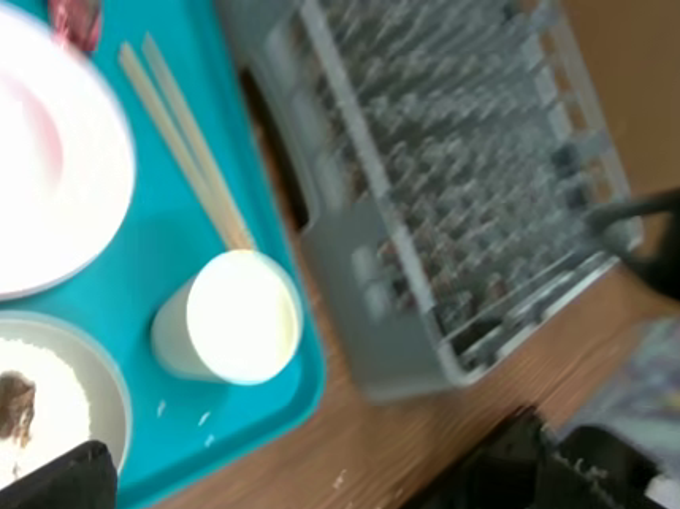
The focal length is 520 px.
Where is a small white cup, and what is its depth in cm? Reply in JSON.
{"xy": [225, 327], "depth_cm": 30.3}
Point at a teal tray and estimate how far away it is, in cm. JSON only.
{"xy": [110, 300], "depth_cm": 34.2}
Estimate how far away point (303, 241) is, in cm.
46.2
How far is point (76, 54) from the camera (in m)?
0.359
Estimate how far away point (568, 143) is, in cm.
73.0
